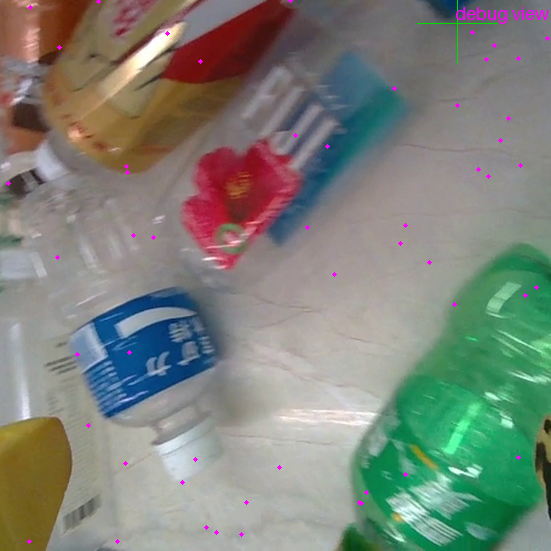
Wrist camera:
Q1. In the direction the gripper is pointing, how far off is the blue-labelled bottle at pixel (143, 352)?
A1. 11.0 cm

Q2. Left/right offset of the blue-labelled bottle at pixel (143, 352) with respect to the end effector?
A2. Left by 7.1 cm

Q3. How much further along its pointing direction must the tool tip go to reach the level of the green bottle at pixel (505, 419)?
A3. 4.1 cm

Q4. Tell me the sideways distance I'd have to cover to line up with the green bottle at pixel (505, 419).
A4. Right by 6.3 cm

